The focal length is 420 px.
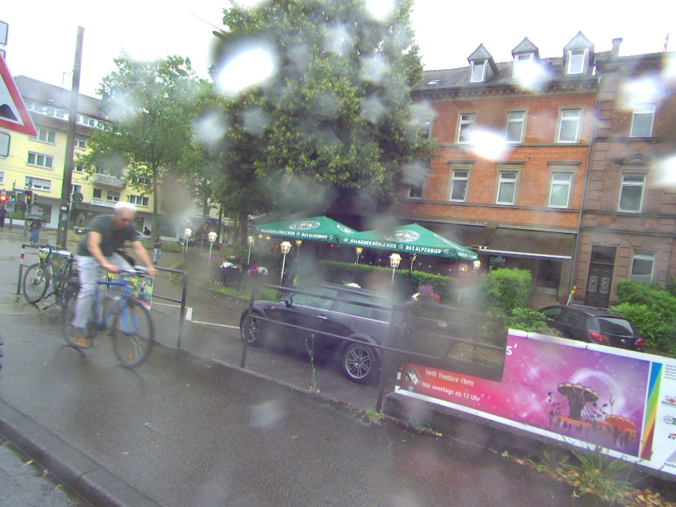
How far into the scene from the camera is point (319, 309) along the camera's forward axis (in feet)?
24.0

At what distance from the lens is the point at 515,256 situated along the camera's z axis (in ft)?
67.4

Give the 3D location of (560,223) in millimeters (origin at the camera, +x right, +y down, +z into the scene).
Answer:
(12084, -1546, 22346)

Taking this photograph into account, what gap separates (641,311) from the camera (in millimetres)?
14547

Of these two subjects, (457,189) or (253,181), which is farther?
(457,189)

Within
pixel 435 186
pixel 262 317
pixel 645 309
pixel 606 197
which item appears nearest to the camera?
pixel 262 317

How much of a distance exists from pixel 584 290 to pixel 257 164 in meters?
17.7

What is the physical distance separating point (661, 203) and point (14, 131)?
24749mm

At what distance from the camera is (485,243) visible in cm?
2192

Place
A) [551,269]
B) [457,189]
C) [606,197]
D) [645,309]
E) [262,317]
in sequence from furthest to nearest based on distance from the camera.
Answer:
[457,189]
[551,269]
[606,197]
[645,309]
[262,317]

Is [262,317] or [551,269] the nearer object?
[262,317]

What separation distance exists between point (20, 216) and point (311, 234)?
158ft

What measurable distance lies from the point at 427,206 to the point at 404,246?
1352 cm

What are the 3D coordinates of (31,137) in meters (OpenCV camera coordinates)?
(-3.11, -1.13, 4.38)

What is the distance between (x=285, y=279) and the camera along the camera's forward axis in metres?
17.2

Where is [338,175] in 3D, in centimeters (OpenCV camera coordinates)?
(1, -334, 1863)

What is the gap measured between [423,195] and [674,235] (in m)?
13.0

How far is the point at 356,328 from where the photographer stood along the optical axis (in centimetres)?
668

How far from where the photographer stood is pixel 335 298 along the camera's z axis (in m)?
7.19

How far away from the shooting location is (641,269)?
21049 mm

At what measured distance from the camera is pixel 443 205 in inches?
1012

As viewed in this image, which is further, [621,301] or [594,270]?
[594,270]

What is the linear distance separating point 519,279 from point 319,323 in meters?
12.4
